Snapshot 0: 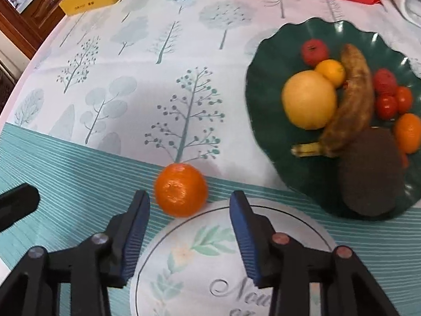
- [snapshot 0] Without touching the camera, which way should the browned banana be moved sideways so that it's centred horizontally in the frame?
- Left.
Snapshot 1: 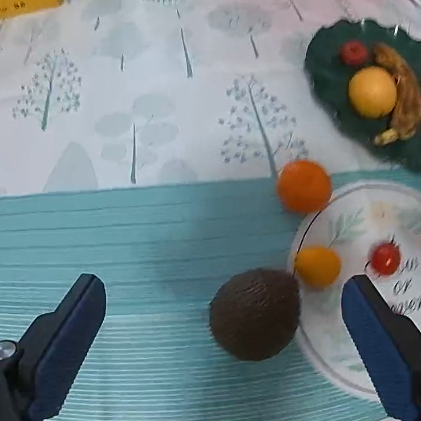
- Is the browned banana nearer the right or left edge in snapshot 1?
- Right.
